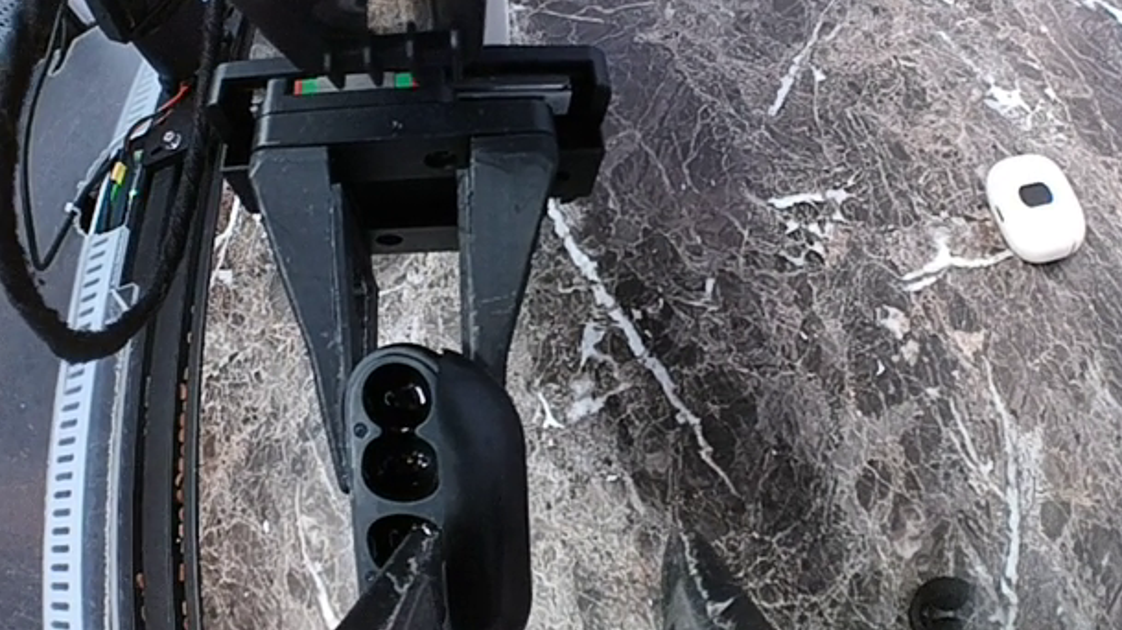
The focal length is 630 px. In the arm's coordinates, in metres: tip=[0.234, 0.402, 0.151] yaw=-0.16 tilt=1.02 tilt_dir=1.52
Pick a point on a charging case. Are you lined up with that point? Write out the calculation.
Charging case: at (1036, 207)
Where the gripper would land, going straight down: (619, 580)
Error right in the picture ≈ 0.199 m
Error up in the picture ≈ 0.125 m
Picture right, in the arm's axes = (cos(yaw), sin(yaw)) = (cos(-0.16), sin(-0.16)) = (0.987, -0.159)
Picture up, in the arm's axes = (-sin(yaw), cos(yaw)) = (0.159, 0.987)
Move = error right * picture right + error up * picture up = 0.199 * (0.987, -0.159) + 0.125 * (0.159, 0.987) = (0.216, 0.092) m
Target = tip + move = (0.234, 0.402) + (0.216, 0.092) = (0.450, 0.494) m
Length of the move = sqrt(0.216^2 + 0.092^2) = 0.235 m
Lined up (within 0.02 m)? 0.235 >= 0.02, so no
